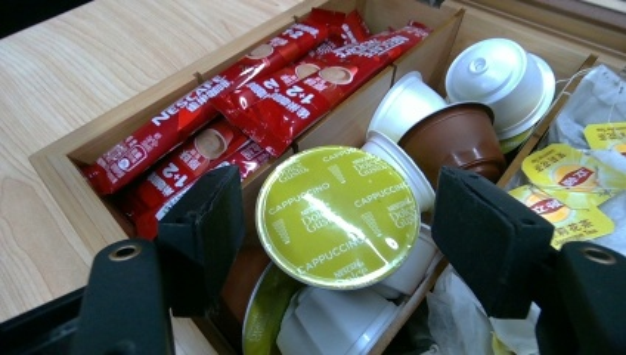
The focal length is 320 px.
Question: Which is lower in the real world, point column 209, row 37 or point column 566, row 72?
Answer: point column 209, row 37

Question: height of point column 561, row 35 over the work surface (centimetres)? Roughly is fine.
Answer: 8 centimetres

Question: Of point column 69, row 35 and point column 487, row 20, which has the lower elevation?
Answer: point column 69, row 35

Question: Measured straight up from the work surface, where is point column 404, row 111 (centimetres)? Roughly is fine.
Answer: 6 centimetres

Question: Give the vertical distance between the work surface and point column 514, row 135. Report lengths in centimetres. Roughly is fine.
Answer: 5 centimetres

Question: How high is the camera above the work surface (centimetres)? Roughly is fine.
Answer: 17 centimetres

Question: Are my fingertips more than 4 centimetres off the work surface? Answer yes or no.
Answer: yes

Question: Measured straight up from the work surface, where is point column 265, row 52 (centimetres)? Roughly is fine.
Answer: 8 centimetres

